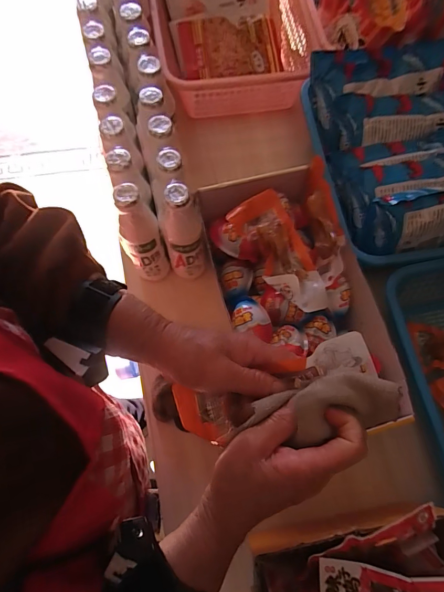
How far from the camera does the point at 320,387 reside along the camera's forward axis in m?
0.264

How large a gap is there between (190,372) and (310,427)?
0.357 feet

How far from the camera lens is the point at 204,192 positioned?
1.682 ft

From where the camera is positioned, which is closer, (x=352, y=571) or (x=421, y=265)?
(x=352, y=571)

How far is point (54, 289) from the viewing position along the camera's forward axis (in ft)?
1.035

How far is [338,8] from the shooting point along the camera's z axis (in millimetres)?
691

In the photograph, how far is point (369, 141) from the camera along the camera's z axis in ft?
1.845

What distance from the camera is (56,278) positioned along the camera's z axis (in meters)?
0.314

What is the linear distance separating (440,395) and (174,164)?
0.455m

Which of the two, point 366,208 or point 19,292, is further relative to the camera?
point 366,208

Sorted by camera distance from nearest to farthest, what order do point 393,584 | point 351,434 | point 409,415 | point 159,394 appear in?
point 351,434 < point 393,584 < point 409,415 < point 159,394

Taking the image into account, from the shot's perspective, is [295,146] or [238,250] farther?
[295,146]

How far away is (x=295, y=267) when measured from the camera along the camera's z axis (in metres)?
0.466

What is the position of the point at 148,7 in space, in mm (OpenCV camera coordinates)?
(-110, -427, 670)

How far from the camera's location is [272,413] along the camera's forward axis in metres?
0.280

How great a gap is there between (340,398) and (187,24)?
737mm

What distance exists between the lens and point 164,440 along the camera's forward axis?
1.128 m

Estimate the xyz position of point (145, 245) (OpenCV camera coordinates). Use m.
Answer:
(-0.096, -0.055, 0.483)

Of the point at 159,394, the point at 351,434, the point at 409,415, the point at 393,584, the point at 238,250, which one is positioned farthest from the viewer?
the point at 238,250

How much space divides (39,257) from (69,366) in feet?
0.294

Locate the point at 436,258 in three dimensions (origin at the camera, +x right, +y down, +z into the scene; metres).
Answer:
(0.283, -0.042, 0.480)

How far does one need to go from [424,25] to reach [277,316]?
0.506m

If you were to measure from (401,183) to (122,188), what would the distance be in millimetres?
366
